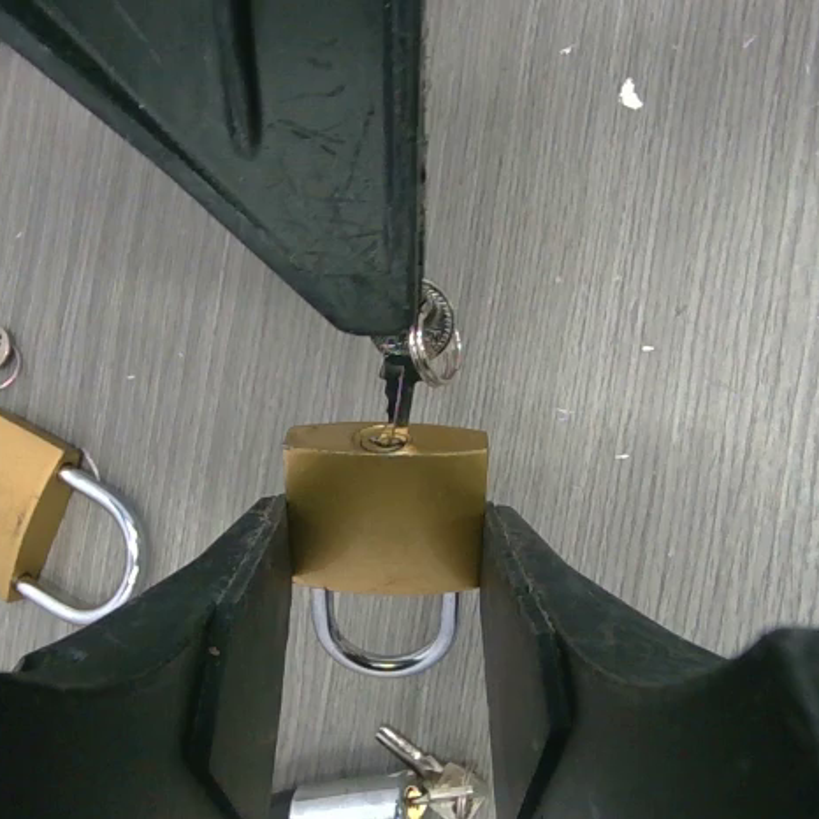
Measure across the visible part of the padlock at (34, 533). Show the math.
Actual span ≈ 6.5 cm
Endpoints: (2, 598), (76, 450)
Apparent span = √((76 - 2)² + (598 - 450)²) = 165 px
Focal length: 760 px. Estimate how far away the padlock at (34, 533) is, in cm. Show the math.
Distance = focal length × actual span / apparent span = 760 × 6.5 / 165 = 29.9 cm
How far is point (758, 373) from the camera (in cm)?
22.8
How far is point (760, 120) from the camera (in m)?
0.232
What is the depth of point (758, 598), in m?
0.224
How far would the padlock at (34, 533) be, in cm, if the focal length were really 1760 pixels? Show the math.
Distance = focal length × actual span / apparent span = 1760 × 6.5 / 165 = 69.3 cm
